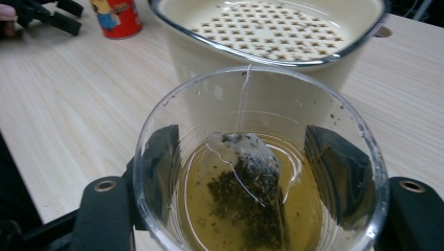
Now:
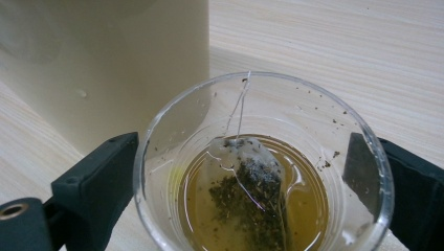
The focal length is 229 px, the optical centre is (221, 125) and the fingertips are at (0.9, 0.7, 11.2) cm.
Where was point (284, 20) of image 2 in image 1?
[385, 65]
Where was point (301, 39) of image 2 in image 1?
[402, 88]
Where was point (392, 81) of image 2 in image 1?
out of view
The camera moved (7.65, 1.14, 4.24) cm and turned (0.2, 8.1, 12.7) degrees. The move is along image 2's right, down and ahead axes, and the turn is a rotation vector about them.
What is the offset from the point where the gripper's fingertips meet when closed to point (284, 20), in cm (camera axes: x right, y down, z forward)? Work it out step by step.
In image 1: (385, 65)
Lens distortion: small
Without the rotation = (385, 65) rotated by (-0.2, -8.1, -12.7) degrees = (325, 42)
Shift in x = 325 - 284 = 41 px
Pixels from centre = 325 - 221 = 104 px
Depth = (focal length * move right - pixels from centre * move ahead) / shift = (229 * 7.65 - 104 * 4.24) / 41 = (1751.85 - 440.96) / 41 = 1310.89 / 41 = 32.0 cm
Right of the camera = (x - centre x) * depth / focal length = (284 - 221) * 32.0 / 229 = 8.8 cm
Down from the camera = (y - centre y) * depth / focal length = (20 - 125) * 32.0 / 229 = -14.7 cm
From the fingertips = (right, down, depth) - fingertips = (8.8, -14.7, 32.0) - (0.9, 0.7, 11.2) = (7.9, -15.4, 20.8) cm
If I closed now, would that point be between the fingertips? no
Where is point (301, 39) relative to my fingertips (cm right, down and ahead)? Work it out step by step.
In image 1: (402, 88)
Lens distortion: small
Without the rotation = (402, 88) rotated by (-0.2, -8.1, -12.7) degrees = (344, 60)
Shift in x = 344 - 301 = 43 px
Pixels from centre = 344 - 221 = 123 px
Depth = (focal length * move right - pixels from centre * move ahead) / shift = (229 * 7.65 - 123 * 4.24) / 43 = (1751.85 - 521.52) / 43 = 1230.33 / 43 = 28.6 cm
Right of the camera ≈ 10.0 cm
Down from the camera ≈ -10.9 cm
From the fingertips = (right, down, depth) - fingertips = (10.0, -10.9, 28.6) - (0.9, 0.7, 11.2) = (9.1, -11.6, 17.4) cm
If I closed now, would that point be between the fingertips? no
